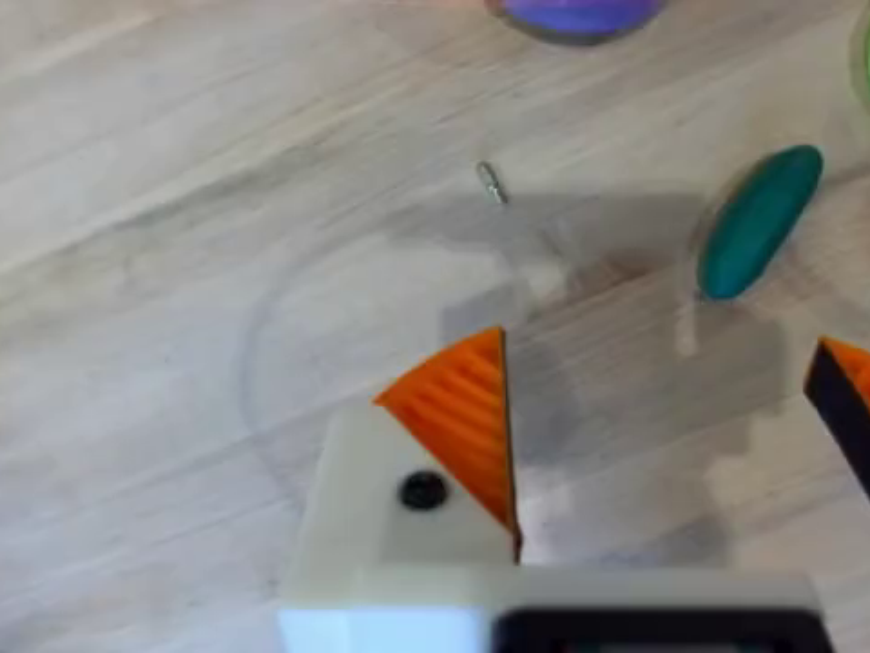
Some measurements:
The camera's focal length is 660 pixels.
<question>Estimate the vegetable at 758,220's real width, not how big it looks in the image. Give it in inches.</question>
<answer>1.3 inches or so.</answer>
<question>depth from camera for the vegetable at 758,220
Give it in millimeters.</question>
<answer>329 millimeters, roughly.</answer>
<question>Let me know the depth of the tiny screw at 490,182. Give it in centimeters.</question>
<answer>Close to 36.1 centimeters.</answer>
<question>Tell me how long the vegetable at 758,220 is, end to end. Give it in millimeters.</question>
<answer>Somewhere around 90 millimeters.</answer>
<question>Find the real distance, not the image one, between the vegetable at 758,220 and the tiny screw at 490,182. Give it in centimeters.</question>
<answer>The distance is about 14.1 centimeters.</answer>
